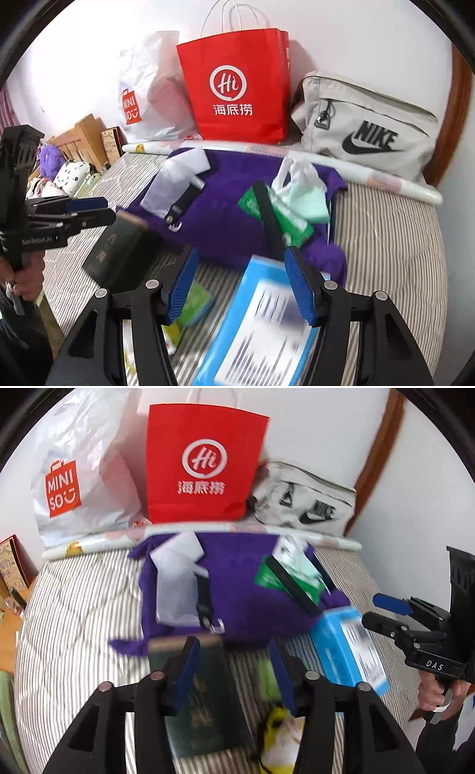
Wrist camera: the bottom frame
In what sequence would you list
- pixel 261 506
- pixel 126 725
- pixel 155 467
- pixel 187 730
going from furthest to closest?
pixel 261 506
pixel 155 467
pixel 126 725
pixel 187 730

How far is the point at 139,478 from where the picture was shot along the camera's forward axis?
0.957 feet

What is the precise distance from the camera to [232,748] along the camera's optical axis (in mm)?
117

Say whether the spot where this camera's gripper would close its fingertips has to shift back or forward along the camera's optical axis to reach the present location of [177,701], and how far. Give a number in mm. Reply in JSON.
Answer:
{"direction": "back", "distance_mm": 63}

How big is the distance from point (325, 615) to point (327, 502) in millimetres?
336

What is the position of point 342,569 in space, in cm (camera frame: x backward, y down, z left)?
(-42.9, -6.6, -29.2)

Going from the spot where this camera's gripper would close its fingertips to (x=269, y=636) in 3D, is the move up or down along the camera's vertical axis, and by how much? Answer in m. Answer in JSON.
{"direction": "down", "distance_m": 0.021}

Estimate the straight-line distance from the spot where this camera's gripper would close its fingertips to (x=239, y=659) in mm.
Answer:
117

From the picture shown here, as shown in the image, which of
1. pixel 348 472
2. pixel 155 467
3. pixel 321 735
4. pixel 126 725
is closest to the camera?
pixel 321 735

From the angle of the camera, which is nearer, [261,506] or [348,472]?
[261,506]

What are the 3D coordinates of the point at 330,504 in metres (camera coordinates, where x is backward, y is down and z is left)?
(-0.400, -0.243, -0.261)

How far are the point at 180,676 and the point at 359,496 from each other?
0.808 meters

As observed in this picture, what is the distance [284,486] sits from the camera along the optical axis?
370 millimetres

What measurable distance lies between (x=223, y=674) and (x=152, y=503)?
1.163ft

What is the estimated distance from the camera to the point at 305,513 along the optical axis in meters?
0.400

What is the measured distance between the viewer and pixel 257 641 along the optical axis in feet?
0.760

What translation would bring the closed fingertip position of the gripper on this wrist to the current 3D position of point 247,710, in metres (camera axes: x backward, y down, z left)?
(-0.064, 0.109, -0.016)

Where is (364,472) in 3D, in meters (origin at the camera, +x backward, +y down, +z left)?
(-0.451, -0.470, -0.500)

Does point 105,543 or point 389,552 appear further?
point 389,552

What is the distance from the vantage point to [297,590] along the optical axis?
0.306 metres

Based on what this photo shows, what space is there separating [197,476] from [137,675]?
358 mm

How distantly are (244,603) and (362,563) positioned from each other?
0.478 meters

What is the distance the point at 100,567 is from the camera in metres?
0.271

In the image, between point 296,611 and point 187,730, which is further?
point 296,611

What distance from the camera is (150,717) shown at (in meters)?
0.050

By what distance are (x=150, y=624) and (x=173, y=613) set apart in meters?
0.039

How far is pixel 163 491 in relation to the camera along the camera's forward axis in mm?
308
